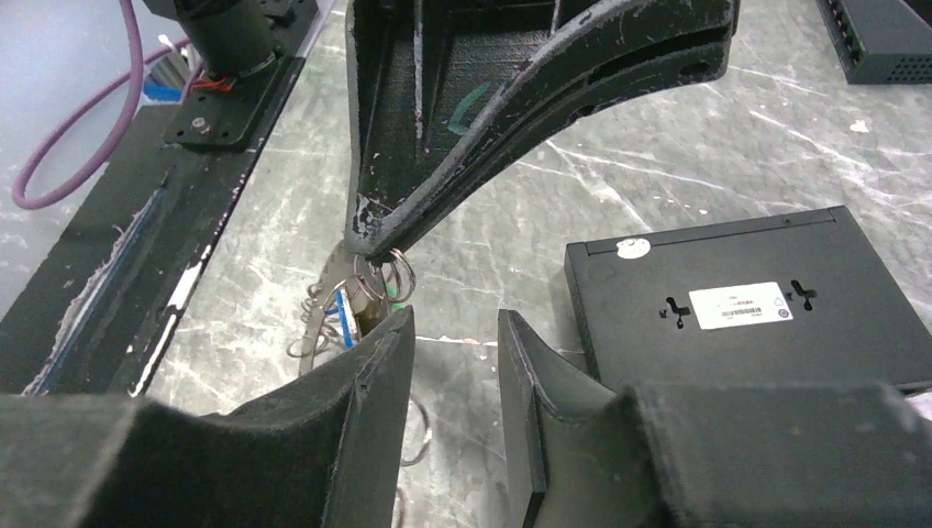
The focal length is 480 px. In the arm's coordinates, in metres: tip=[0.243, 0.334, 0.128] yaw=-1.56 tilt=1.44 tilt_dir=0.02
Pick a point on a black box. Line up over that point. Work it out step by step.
Black box: at (845, 334)
Where the gripper would land: (483, 419)
Offset right in the image ≈ 0.176 m
Offset up in the image ≈ 0.029 m
Image right, in the arm's axes = (cos(yaw), sin(yaw)) = (cos(-1.56), sin(-1.56)) = (0.011, -1.000)
Image up, in the arm's axes = (-sin(yaw), cos(yaw)) = (1.000, 0.011)
Move = offset right × image right + offset up × image up = 0.176 × (0.011, -1.000) + 0.029 × (1.000, 0.011) = (0.031, -0.176) m
Goal = tip + move = (0.243, 0.334) + (0.031, -0.176) = (0.274, 0.158) m
Distance to move = √(0.031² + (-0.176)²) = 0.179 m
Lined up before the move (within 0.02 m)? 0.179 ≥ 0.02, so no
